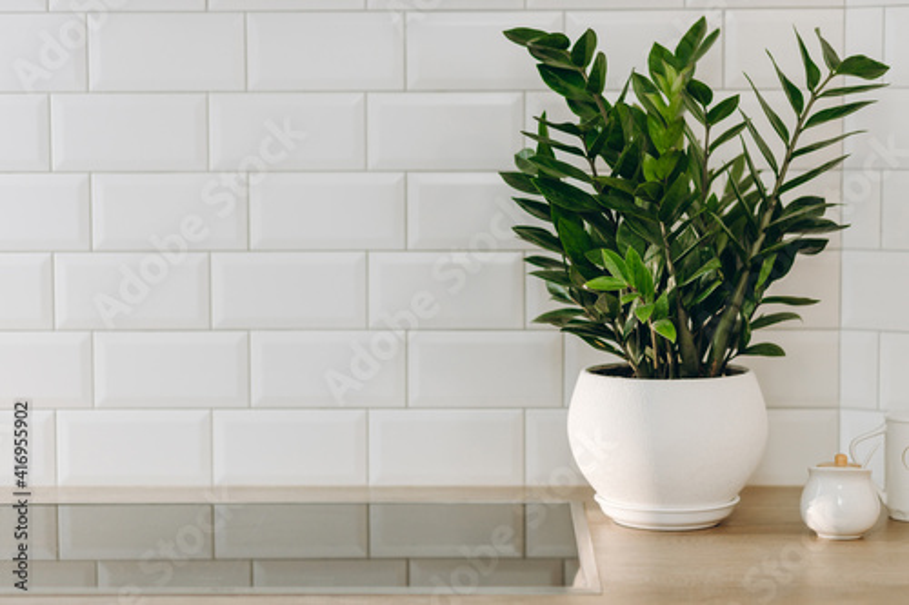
Operator: Not the length, the width: how wide is the round white planter in metres? Round it.
Robot: 0.2 m.
Operator: Compute the depth of the subway tile at (446, 447) in camera coordinates. Use metres. Round it.
Robot: 2.1 m.
Operator: What would a ruler say the potted plant at (673, 258) is, lengthwise in metres? Round it.
Robot: 0.6 m.
Operator: Quick question, how long is the subway tile at (446, 447) in metres? Round it.
Robot: 0.2 m.
